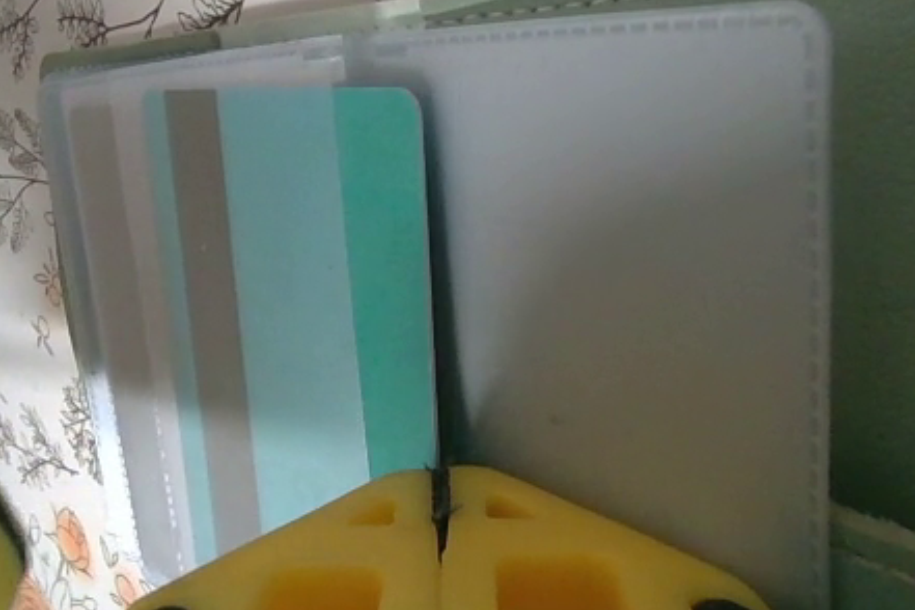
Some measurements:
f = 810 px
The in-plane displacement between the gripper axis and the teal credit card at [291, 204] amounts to 0.7 in to the left and 1.2 in up.
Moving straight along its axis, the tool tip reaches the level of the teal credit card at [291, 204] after 0.7 in.
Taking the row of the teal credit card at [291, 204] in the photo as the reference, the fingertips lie below it.
